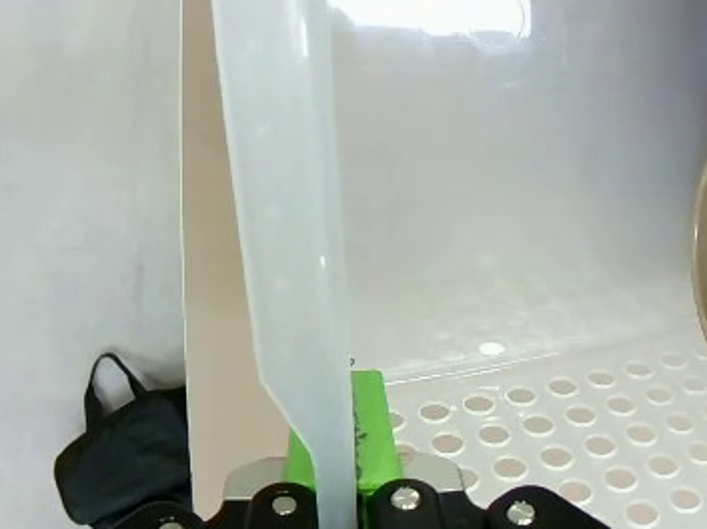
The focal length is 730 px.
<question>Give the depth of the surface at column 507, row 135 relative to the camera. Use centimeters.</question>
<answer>Around 21.2 cm</answer>
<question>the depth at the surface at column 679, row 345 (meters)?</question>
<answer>Around 0.225 m</answer>
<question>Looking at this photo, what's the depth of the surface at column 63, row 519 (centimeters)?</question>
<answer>Around 154.3 cm</answer>
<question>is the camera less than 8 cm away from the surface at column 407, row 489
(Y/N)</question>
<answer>N</answer>
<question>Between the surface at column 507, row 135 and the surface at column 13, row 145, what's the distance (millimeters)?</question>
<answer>Around 1116 mm</answer>
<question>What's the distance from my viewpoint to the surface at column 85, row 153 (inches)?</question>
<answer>Around 44.5 in</answer>
